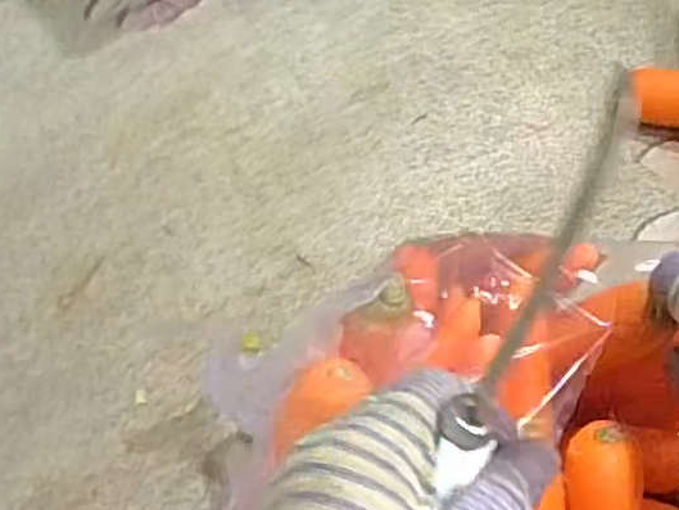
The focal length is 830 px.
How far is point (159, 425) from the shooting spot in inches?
21.64

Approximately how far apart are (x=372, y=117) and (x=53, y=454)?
0.316 metres

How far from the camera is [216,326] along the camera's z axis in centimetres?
57.8

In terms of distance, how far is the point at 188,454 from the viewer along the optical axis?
0.534m

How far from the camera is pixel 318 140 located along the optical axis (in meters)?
0.634

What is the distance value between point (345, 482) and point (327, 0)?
55.3cm

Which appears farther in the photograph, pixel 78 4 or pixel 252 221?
pixel 78 4

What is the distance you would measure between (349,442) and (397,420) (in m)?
0.016

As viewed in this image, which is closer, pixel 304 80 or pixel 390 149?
pixel 390 149

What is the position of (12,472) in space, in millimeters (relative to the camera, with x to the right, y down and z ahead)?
(-201, 137, 559)

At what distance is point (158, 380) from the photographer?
0.566 metres

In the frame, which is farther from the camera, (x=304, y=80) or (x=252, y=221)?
(x=304, y=80)

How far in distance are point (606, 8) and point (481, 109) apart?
0.144 metres

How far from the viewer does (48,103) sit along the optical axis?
71.8 centimetres

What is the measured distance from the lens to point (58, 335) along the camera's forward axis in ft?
1.963

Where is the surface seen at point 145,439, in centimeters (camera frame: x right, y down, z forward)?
(-11.9, 11.7, 54.7)

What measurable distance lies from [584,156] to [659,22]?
14.5 cm

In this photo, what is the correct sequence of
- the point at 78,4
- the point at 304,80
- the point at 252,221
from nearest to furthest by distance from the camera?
the point at 252,221, the point at 304,80, the point at 78,4

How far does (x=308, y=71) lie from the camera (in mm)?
678

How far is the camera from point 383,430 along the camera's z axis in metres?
0.253

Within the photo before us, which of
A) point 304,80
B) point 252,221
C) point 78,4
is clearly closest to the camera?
point 252,221

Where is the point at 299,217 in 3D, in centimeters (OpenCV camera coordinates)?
(-2.5, -2.6, 60.7)

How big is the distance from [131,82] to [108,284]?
7.40 inches
